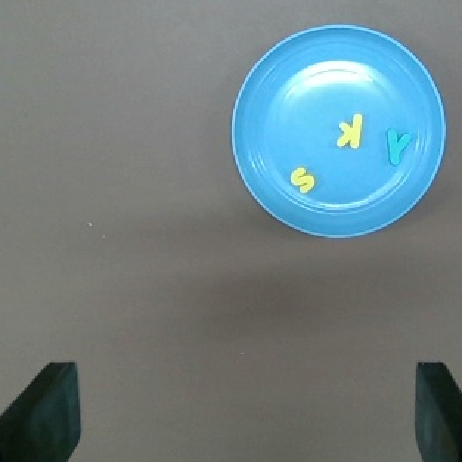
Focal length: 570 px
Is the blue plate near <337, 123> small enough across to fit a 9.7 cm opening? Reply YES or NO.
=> NO
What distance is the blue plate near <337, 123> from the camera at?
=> 21.5 in
